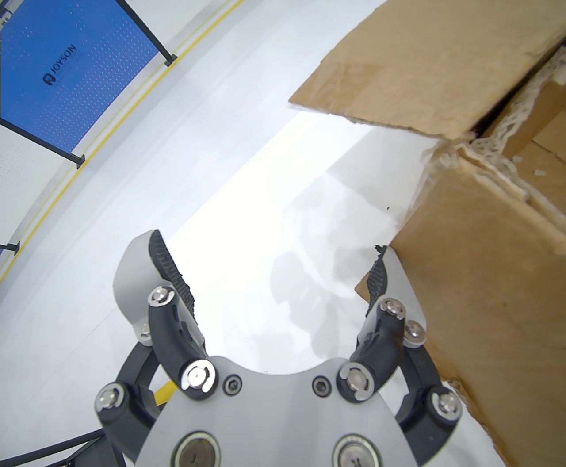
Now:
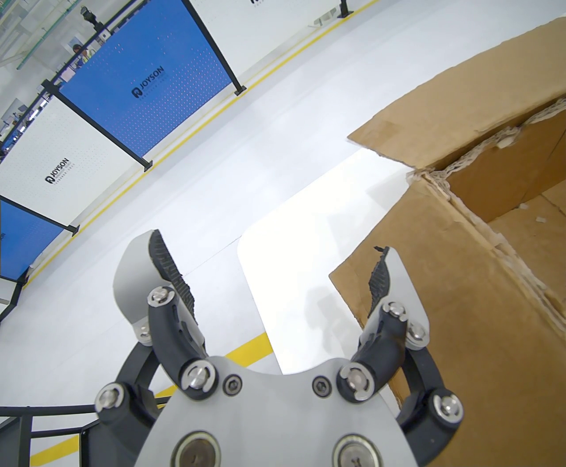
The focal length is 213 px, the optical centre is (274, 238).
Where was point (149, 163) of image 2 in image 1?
[81, 159]
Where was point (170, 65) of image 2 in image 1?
[83, 40]
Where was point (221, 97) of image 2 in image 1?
[150, 71]
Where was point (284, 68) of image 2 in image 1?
[217, 29]
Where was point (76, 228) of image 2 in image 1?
[16, 245]
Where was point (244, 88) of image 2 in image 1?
[174, 57]
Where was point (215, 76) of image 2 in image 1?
[138, 47]
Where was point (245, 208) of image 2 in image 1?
[196, 195]
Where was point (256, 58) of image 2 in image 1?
[183, 21]
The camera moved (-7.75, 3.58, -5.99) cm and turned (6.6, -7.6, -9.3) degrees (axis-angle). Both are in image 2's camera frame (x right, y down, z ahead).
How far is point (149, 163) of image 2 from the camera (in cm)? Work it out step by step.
In image 1: (81, 159)
Lens distortion: too large to triangulate
Depth by eye ≈ 244.3 cm
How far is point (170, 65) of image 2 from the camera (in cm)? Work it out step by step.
In image 1: (83, 40)
Lens distortion: too large to triangulate
Depth by eye ≈ 198.1 cm
